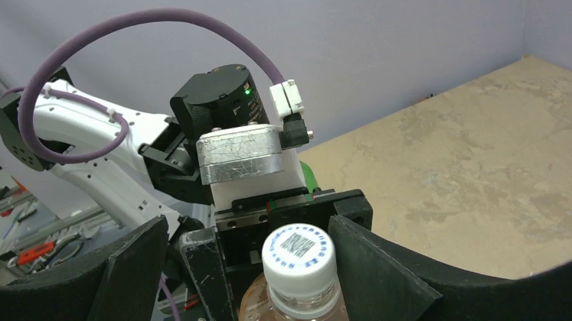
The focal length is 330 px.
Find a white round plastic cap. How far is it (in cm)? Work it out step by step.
Pixel: (300, 267)
Edge pixels: (294, 224), (303, 299)
Apparent size = √((303 - 294)² + (299 - 224)²) = 76 px
True size ≈ 2.9 cm
Distance from the camera = focal length · true size / apparent size = 330 · 2.9 / 76 = 12.6 cm
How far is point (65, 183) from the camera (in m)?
0.993
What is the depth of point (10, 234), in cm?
121.6
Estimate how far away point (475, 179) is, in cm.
54.4
